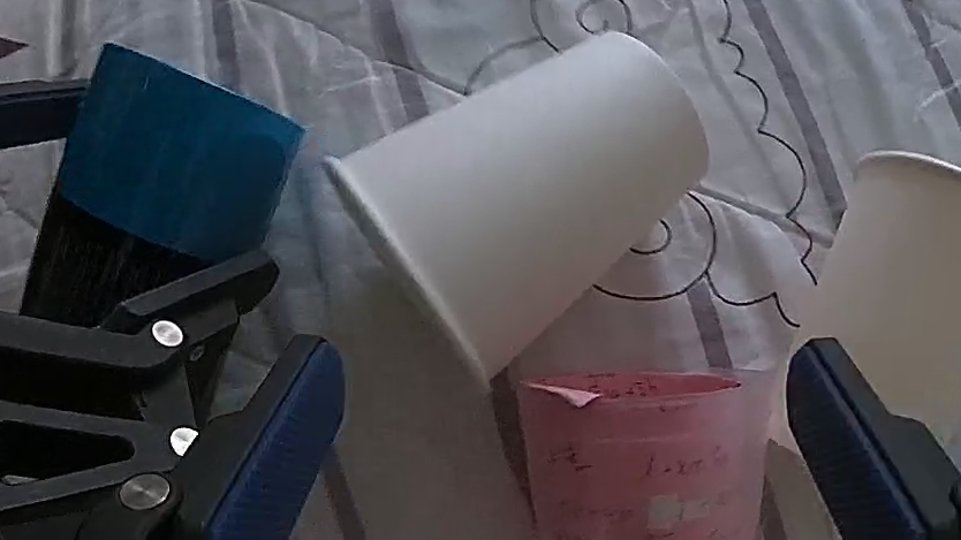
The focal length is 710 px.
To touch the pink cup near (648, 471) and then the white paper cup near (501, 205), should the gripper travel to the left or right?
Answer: Left
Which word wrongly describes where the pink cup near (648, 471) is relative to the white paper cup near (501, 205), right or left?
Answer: Left
